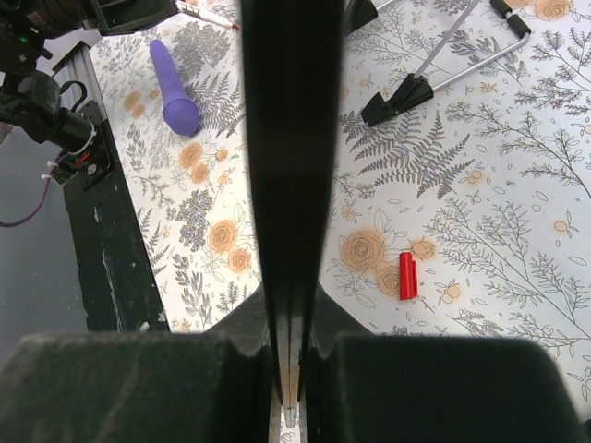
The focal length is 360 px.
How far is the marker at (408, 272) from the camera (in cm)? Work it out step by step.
Physical size ~ 4.1 cm
Opposite edges: (408, 252), (408, 298)
Size in pixels = 298 - 252 = 46 px
Distance = focal length * physical size / size in pixels = 360 * 4.1 / 46 = 32.1 cm
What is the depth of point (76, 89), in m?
0.717
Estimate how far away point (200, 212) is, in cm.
45.9
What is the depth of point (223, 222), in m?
0.437
